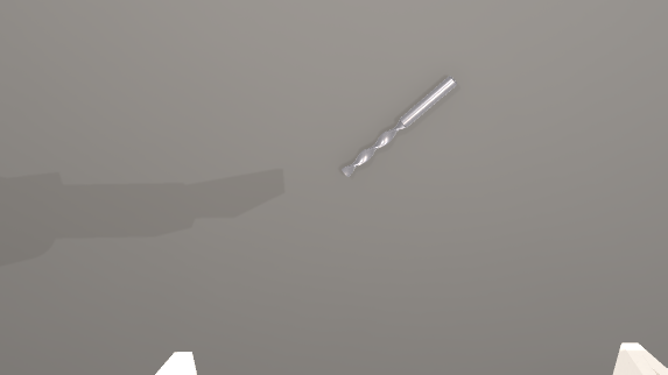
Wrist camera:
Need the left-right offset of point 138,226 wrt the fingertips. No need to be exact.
15 centimetres left or so.

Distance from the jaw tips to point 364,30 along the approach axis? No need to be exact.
16 centimetres ahead.

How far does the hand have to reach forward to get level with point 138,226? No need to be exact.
17 centimetres ahead.

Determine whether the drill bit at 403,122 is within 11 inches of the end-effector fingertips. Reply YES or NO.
YES.

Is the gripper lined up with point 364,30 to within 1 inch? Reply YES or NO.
NO.

